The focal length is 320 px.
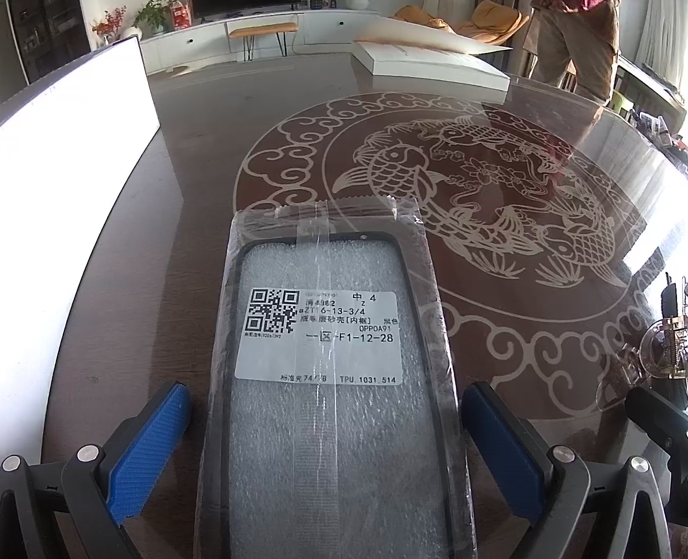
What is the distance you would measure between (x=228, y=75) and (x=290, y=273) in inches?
14.69

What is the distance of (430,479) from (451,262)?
10.8 cm

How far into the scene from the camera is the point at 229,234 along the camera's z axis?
165mm

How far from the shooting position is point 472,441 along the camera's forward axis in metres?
0.105

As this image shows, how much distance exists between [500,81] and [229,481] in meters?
0.528

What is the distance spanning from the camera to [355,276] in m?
0.132

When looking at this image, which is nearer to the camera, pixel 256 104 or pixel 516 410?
pixel 516 410

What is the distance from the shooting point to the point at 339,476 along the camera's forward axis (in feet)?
0.283

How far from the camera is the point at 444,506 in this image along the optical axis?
79 mm

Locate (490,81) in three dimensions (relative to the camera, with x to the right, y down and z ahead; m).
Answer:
(0.215, -0.286, 0.367)

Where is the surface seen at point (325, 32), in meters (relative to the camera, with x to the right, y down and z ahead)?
(-0.118, -2.068, 2.114)

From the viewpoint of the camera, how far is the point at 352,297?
0.126 metres

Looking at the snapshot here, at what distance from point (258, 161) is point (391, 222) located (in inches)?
4.48

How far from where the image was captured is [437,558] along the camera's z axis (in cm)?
6.7

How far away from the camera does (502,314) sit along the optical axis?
143mm

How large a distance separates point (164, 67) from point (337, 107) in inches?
111.67

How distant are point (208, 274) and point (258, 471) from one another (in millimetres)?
96

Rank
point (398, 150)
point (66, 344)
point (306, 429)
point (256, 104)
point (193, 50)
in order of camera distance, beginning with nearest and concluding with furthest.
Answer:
point (306, 429) < point (66, 344) < point (398, 150) < point (256, 104) < point (193, 50)

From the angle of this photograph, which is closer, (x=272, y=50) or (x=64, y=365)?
(x=64, y=365)

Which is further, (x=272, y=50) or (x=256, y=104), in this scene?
(x=272, y=50)

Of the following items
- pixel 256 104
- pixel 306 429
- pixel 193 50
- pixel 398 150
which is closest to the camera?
pixel 306 429

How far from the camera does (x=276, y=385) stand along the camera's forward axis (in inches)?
4.07

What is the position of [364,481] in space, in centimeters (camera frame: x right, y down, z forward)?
(0.7, 6.2, 8.5)
